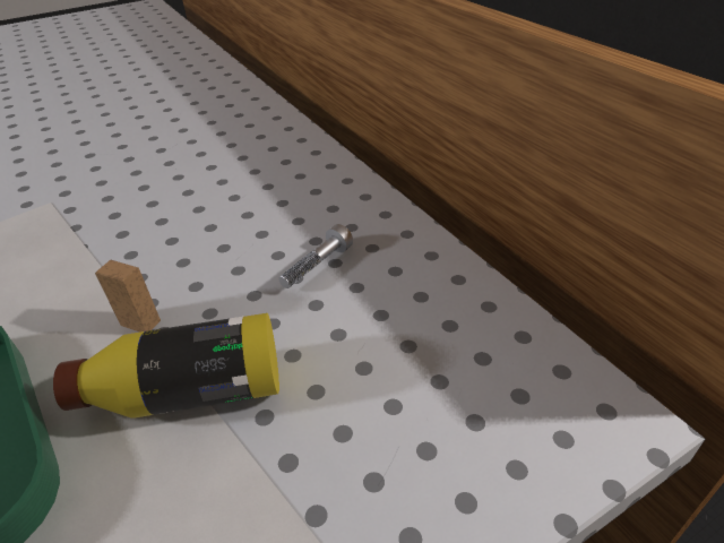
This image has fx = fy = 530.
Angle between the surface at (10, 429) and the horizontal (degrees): 0
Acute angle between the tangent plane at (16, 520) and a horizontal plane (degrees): 90
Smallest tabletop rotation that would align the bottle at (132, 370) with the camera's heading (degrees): 82
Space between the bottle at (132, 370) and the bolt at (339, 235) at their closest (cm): 6
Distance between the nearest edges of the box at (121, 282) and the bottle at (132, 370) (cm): 3
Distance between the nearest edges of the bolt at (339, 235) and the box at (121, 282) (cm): 9
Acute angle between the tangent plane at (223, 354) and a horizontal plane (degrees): 34
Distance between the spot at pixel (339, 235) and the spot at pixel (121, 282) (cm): 17
